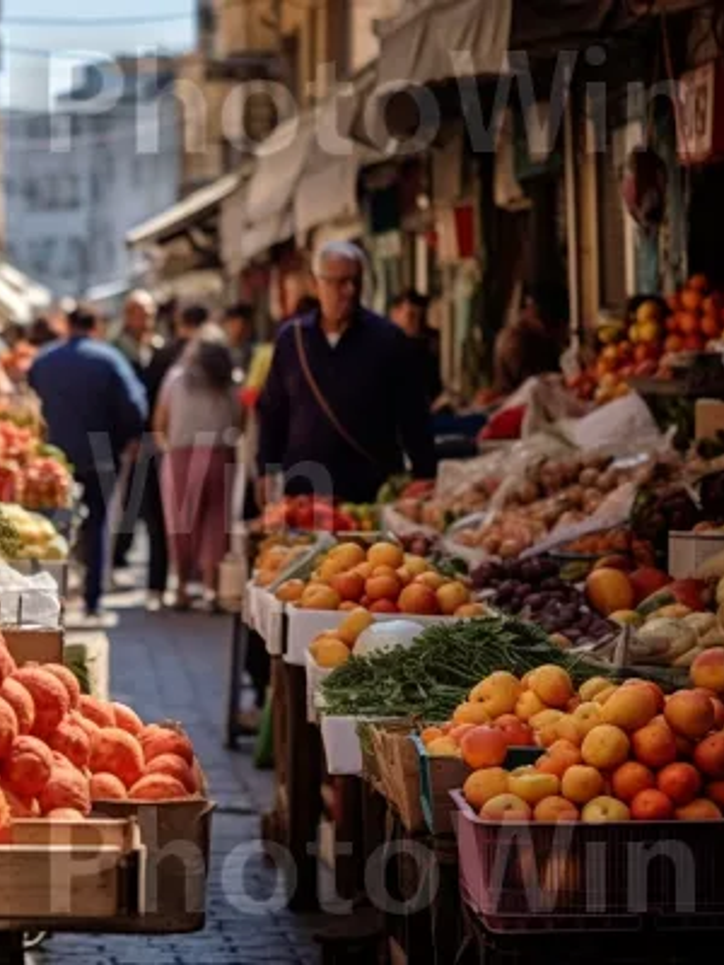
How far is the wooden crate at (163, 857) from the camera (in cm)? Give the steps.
Endpoints: (157, 800), (157, 933)
Real size ≈ 27.0 cm
Size in pixels = 933 - 800 = 133 px
Focal length ≈ 2370 px
Distance = focal length × real size / size in pixels = 2370 × 27.0 / 133 = 481.1 cm
